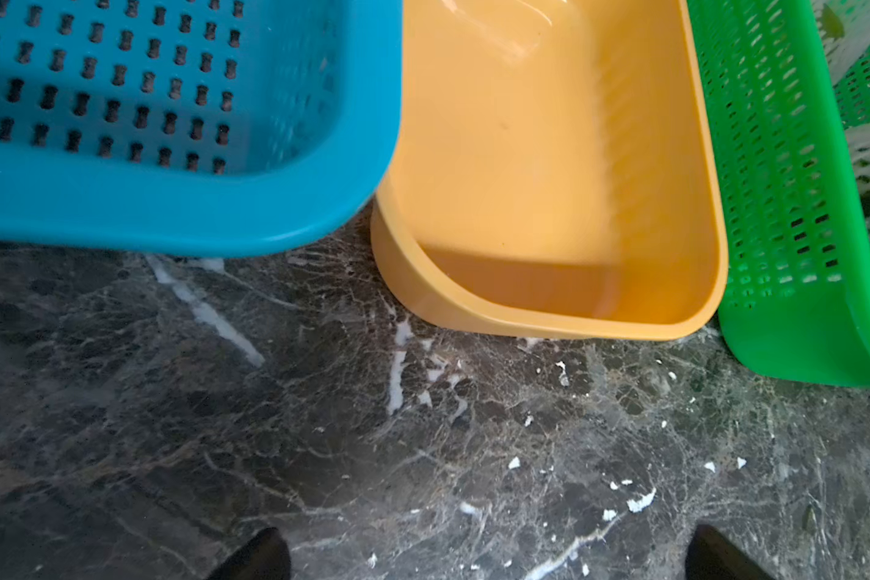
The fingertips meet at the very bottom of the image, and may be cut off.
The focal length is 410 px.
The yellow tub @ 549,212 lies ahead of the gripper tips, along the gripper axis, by 16.9cm.
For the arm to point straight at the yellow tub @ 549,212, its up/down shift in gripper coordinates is 3.2cm up.
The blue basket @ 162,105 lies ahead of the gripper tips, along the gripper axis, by 11.7cm.
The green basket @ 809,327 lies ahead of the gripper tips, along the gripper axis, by 12.3cm.
